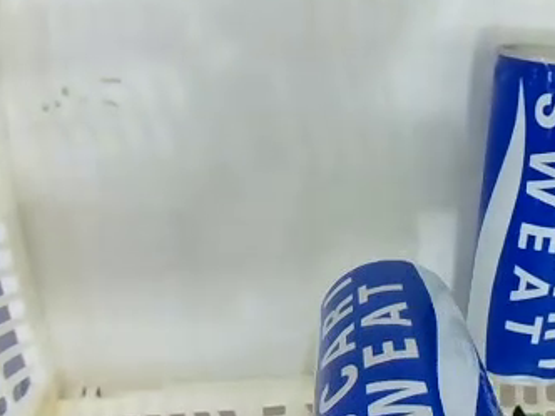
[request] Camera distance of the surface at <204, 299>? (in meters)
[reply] It's roughly 0.266 m from the lens.
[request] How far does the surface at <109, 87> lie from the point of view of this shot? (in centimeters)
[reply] Maybe 23.6 cm.
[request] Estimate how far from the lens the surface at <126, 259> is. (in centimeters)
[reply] Estimated at 26.0 cm.
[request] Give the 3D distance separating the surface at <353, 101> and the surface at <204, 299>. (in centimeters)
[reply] roughly 10.7 cm
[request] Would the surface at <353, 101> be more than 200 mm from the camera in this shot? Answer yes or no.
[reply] Yes
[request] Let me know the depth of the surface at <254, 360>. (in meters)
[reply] Somewhere near 0.276 m.
